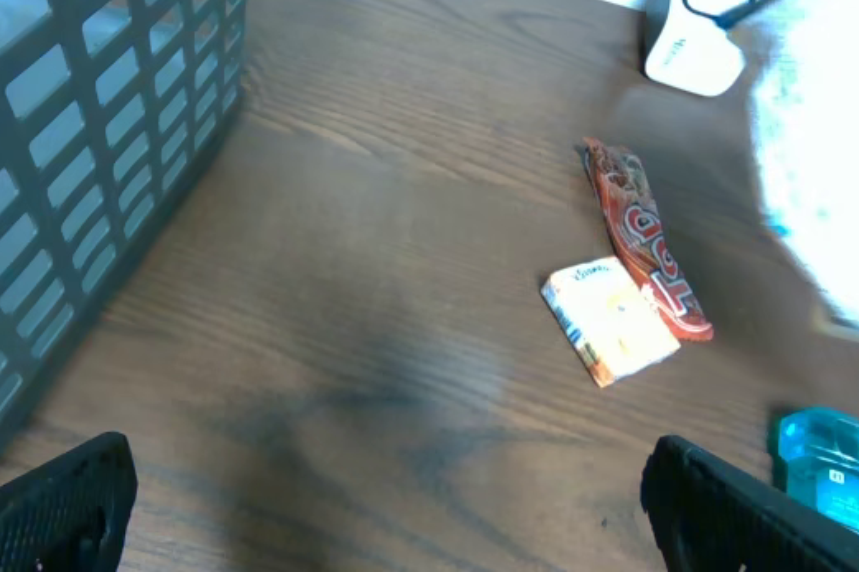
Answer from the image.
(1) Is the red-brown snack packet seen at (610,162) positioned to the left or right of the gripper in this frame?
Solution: right
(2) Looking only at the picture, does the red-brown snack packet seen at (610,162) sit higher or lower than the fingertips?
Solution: higher
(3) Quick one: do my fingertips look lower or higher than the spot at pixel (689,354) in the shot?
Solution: lower
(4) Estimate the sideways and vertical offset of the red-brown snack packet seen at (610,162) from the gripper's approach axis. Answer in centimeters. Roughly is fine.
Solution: right: 18, down: 3
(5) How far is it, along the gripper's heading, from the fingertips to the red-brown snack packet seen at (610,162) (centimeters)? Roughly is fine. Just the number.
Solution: 35
